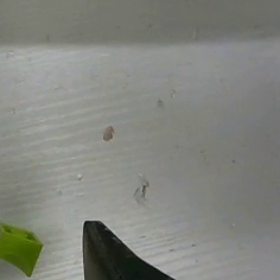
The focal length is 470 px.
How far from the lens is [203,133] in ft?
0.653

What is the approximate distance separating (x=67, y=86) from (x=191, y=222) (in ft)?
0.253

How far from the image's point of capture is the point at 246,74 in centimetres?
20.5

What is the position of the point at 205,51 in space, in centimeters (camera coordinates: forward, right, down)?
(19.7, 2.5, -3.5)

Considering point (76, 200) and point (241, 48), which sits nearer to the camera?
point (76, 200)

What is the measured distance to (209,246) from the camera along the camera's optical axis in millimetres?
204

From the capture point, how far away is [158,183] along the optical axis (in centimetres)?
19.2

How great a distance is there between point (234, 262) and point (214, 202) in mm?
30

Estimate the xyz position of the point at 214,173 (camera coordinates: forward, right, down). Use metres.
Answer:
(0.202, 0.030, 0.014)

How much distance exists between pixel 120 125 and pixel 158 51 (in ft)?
0.106

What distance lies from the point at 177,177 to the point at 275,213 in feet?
0.170

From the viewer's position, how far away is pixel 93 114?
178mm

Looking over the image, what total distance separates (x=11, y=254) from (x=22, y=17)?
0.278 ft

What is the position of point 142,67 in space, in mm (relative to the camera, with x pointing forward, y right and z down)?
(186, 1, -28)

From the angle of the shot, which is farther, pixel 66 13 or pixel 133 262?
pixel 66 13

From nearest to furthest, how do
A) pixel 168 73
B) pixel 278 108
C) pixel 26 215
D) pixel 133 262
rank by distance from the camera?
pixel 133 262, pixel 26 215, pixel 168 73, pixel 278 108

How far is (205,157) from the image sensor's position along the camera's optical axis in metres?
0.200

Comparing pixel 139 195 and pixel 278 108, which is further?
pixel 278 108

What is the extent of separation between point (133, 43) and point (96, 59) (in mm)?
16

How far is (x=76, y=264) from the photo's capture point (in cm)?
17.9

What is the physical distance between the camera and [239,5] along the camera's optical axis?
0.202m

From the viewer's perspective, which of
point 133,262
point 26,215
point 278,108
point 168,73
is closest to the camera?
point 133,262

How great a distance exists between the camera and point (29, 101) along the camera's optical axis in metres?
0.168
